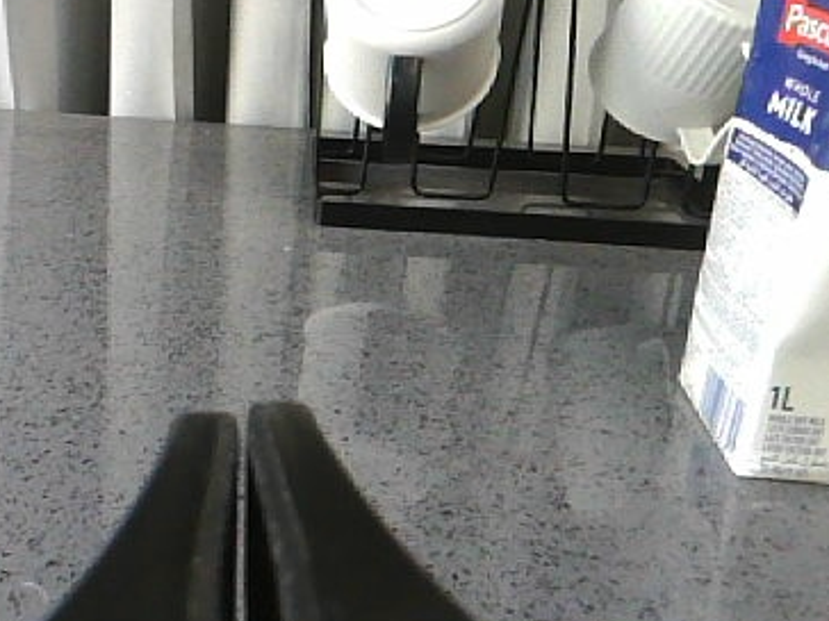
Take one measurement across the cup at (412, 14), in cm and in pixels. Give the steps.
Actual size ≈ 8.0 cm
Edge pixels: (326, 14), (499, 14)
Apparent size = 499 − 326 = 173 px
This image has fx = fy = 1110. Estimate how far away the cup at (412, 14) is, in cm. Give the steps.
Depth = focal length × actual size ÷ apparent size = 1110 × 8.0 ÷ 173 = 51.3 cm
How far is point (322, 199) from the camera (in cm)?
58.0
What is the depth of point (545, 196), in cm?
63.4
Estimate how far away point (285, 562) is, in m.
0.084
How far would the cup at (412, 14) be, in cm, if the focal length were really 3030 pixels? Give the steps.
Depth = focal length × actual size ÷ apparent size = 3030 × 8.0 ÷ 173 = 140.1 cm
